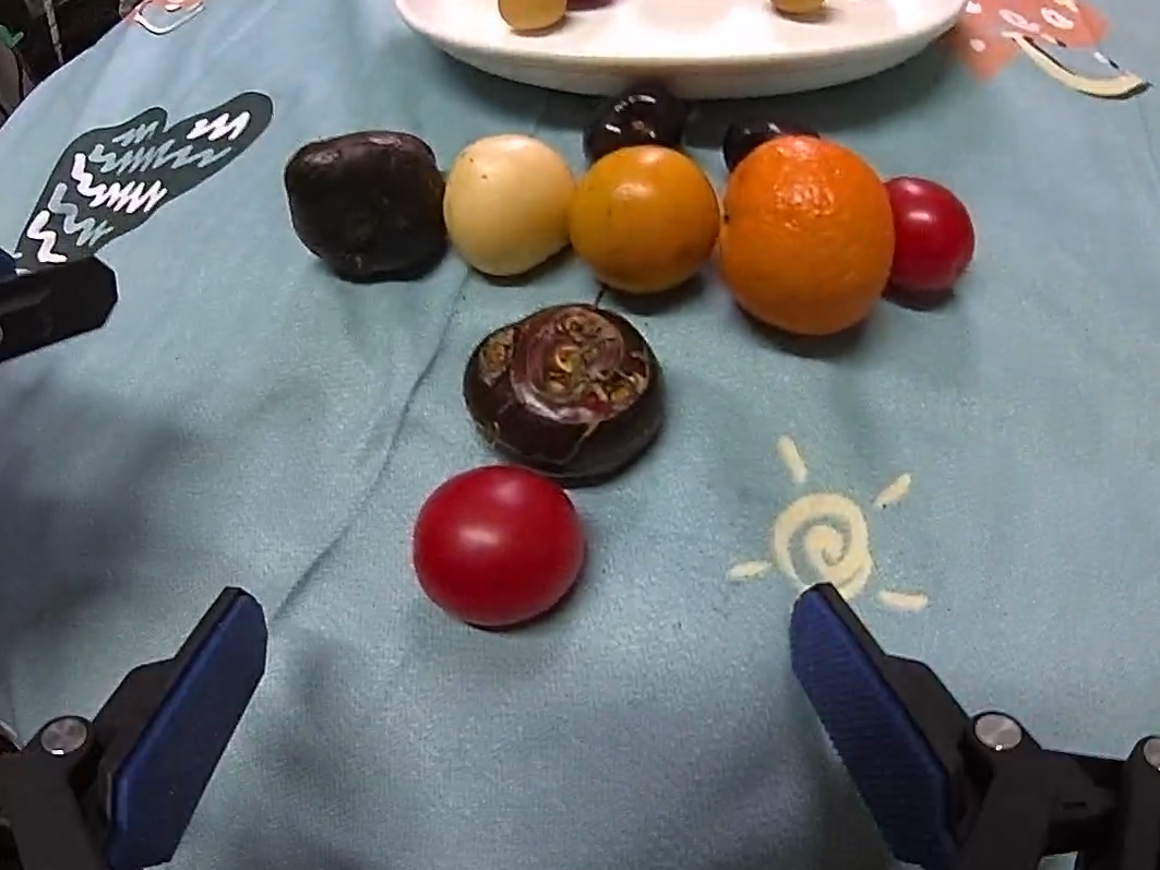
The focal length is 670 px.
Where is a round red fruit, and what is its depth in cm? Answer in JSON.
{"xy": [495, 560], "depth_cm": 11.7}
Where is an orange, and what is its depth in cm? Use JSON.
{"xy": [810, 236], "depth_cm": 13.0}
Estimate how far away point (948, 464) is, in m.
0.131
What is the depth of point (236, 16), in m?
0.368
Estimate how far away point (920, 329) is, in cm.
15.0
